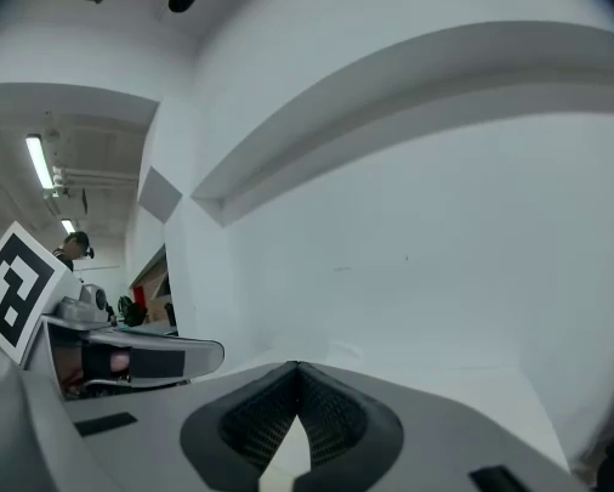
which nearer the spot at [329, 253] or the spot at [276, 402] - the spot at [276, 402]
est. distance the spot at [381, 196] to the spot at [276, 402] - 0.47 metres
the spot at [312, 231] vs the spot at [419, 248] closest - the spot at [419, 248]
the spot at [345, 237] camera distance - 0.50 metres
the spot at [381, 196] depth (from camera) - 0.44 metres
